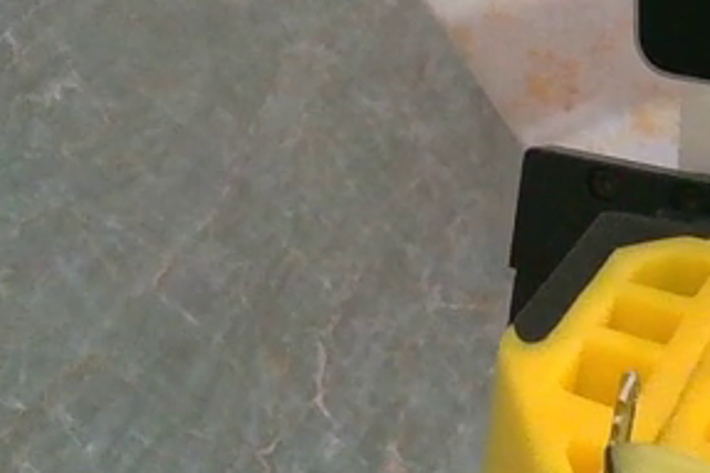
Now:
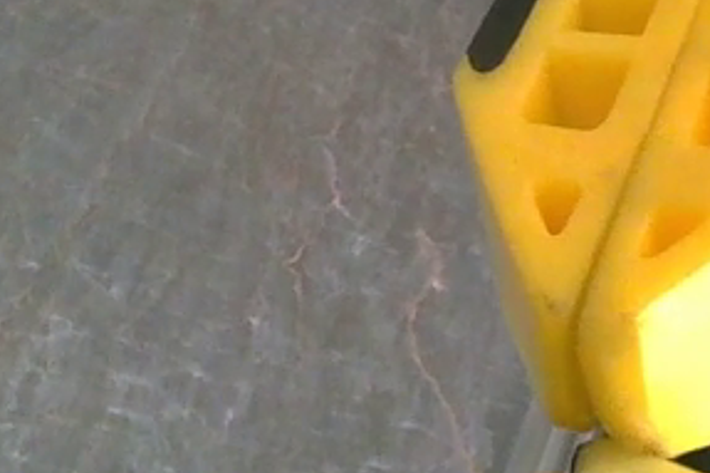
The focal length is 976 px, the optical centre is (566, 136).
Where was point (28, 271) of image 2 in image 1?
[13, 411]
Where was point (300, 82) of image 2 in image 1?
[309, 272]
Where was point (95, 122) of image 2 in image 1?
[113, 273]
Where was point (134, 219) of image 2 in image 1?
[126, 378]
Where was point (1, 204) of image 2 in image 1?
[6, 337]
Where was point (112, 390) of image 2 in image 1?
out of view
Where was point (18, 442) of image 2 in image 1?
out of view
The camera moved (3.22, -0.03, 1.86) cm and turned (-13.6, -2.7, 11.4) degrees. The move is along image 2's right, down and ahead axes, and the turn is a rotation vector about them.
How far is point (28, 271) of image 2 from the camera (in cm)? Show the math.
Match in image 1: (13, 411)
Lens distortion: small
Without the rotation = (13, 411) rotated by (13.6, 2.7, -11.4) degrees = (135, 261)
Parallax in x = 135 - 28 = 107 px
Pixels from centre = 135 - 566 = -431 px
Depth = (focal length * move right - pixels from centre * move ahead) / parallax = (976 * 3.22 - (-431) * 1.86) / 107 = (3142.72 - (-801.66)) / 107 = 3944.38 / 107 = 36.9 cm
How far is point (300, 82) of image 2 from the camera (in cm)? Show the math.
Match in image 1: (309, 272)
Lens distortion: small
Without the rotation = (309, 272) rotated by (13.6, 2.7, -11.4) degrees = (368, 83)
Parallax in x = 368 - 300 = 68 px
Pixels from centre = 368 - 566 = -198 px
Depth = (focal length * move right - pixels from centre * move ahead) / parallax = (976 * 3.22 - (-198) * 1.86) / 68 = (3142.72 - (-368.28)) / 68 = 3511 / 68 = 51.6 cm
